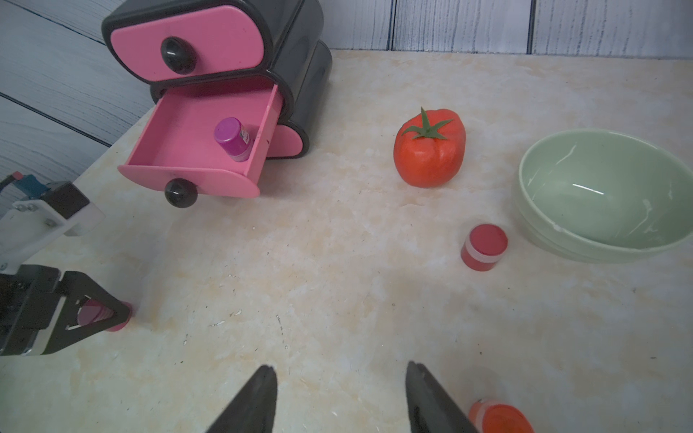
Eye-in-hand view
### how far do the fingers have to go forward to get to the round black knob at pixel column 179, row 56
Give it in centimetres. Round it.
22 centimetres more.

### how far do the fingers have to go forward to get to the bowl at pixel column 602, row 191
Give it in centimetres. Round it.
15 centimetres more.

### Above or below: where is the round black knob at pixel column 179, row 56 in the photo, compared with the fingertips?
The round black knob at pixel column 179, row 56 appears above the fingertips in the photo.

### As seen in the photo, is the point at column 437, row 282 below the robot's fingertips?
No.

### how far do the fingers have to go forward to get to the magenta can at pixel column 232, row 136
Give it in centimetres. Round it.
21 centimetres more.

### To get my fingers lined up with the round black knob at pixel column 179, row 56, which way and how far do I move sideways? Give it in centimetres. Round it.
Something like 16 centimetres to the left.

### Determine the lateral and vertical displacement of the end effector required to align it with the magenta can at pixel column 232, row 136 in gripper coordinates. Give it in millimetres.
It's 118 millimetres to the left and 56 millimetres up in the gripper's frame.

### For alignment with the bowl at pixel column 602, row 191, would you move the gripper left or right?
That's right.

